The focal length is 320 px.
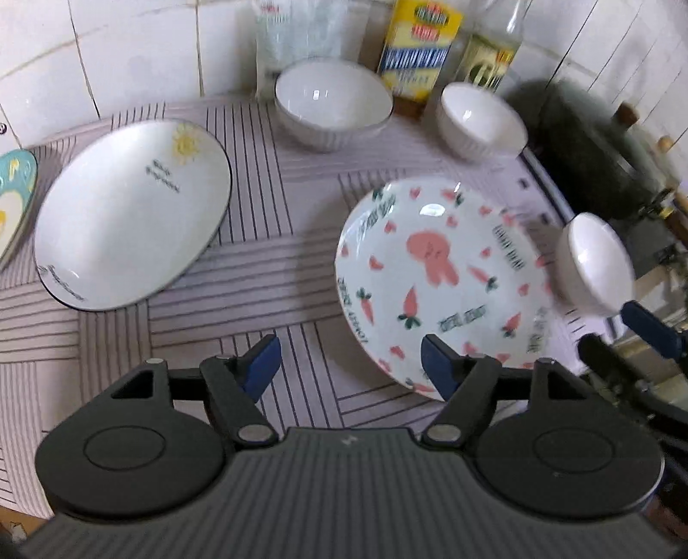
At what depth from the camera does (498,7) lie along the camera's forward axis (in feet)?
0.826

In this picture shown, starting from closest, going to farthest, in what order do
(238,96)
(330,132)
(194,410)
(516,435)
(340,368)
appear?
(516,435), (194,410), (340,368), (330,132), (238,96)

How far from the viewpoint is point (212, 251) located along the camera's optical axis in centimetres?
22.9

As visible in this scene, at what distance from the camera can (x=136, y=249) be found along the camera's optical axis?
0.689 feet

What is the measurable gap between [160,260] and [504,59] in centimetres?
40.9

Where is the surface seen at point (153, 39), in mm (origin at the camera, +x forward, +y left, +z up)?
(224, 201, 234)

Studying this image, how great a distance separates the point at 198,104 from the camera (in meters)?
0.303

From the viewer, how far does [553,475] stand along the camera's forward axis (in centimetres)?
4.1

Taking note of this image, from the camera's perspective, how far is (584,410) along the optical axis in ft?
0.185

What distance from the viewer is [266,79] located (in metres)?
0.293

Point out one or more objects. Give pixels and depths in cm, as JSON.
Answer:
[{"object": "sun plate", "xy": [128, 214], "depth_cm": 22.6}]

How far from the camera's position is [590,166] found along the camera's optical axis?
0.343 metres

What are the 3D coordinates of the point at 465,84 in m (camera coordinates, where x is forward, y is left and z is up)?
(0.325, -0.139, 0.218)

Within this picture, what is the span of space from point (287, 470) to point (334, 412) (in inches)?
6.27

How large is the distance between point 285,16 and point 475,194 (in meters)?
0.248

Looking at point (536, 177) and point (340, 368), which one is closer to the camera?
point (340, 368)

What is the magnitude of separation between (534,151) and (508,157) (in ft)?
0.676

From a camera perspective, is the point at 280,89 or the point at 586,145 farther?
the point at 586,145
